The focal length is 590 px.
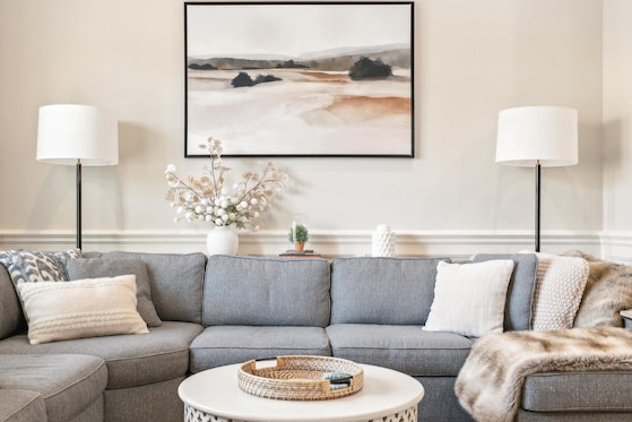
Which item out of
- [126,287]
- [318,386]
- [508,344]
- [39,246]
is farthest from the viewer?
[39,246]

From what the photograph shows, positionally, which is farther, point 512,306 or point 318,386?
point 512,306

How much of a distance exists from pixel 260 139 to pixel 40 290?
5.25 feet

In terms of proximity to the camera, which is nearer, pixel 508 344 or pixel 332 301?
pixel 508 344

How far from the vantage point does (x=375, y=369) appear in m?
2.11

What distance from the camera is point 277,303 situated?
309 cm

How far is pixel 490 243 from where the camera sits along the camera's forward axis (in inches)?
146

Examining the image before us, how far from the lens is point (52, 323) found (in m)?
2.55

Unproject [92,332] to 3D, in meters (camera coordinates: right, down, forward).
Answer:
(-0.99, 0.53, 2.61)

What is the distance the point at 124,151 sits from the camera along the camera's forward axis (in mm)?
3708

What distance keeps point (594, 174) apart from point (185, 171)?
8.40 ft

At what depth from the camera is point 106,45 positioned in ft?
12.2

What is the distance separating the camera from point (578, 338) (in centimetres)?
233

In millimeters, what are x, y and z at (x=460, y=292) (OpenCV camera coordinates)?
(703, 395, 2885)

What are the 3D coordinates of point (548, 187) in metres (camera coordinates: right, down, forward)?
(1.46, -0.15, 3.74)

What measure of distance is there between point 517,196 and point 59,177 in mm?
2880

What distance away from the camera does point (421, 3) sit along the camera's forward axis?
3.73 m

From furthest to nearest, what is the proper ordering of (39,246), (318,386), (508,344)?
(39,246) → (508,344) → (318,386)

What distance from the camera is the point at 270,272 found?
3.16m

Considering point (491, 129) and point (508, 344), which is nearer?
point (508, 344)

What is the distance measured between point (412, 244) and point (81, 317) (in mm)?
1986

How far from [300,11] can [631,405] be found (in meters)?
2.78

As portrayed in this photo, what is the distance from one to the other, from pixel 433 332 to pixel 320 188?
4.11 feet
